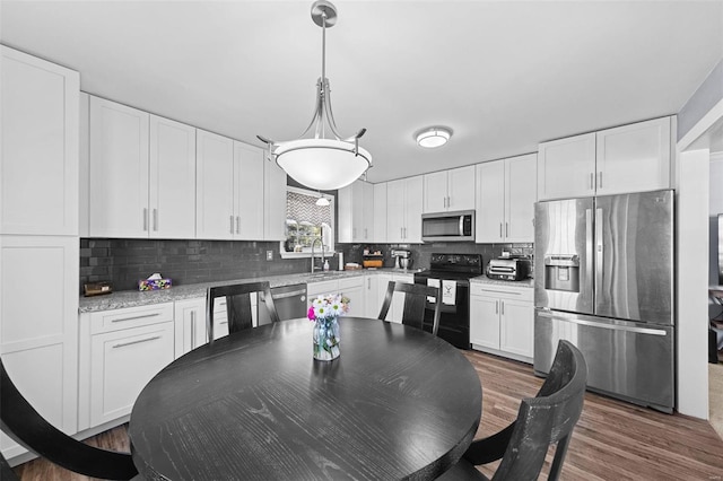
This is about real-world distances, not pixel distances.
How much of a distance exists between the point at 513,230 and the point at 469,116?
1.70 metres

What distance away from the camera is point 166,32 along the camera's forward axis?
1.55 meters

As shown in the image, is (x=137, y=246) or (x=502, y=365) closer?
(x=137, y=246)

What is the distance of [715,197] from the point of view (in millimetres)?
3672

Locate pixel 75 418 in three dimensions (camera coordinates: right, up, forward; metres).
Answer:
(-1.85, -1.15, 1.88)

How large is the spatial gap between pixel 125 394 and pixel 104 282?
925 mm

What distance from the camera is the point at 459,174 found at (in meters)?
4.04

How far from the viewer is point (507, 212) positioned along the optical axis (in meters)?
3.62

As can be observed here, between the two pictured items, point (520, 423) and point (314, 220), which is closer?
point (520, 423)

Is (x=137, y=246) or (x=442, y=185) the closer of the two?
(x=137, y=246)

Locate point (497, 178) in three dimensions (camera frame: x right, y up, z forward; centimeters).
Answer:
(173, 78, 369)

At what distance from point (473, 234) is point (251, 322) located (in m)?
3.02

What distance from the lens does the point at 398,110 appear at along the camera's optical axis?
237 centimetres

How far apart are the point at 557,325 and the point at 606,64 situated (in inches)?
87.5

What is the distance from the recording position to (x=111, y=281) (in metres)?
2.49

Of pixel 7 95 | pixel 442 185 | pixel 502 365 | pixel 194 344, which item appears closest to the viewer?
pixel 7 95

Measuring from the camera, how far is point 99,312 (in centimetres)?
199

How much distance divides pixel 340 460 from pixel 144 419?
65 centimetres

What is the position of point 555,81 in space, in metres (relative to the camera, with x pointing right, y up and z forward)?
(1.30, 1.07, 1.96)

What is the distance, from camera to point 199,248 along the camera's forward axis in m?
3.10

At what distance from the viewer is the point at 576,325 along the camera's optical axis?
8.98 feet

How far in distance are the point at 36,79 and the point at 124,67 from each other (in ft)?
1.62

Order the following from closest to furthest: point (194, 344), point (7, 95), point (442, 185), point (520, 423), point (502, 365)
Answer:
point (520, 423) < point (7, 95) < point (194, 344) < point (502, 365) < point (442, 185)
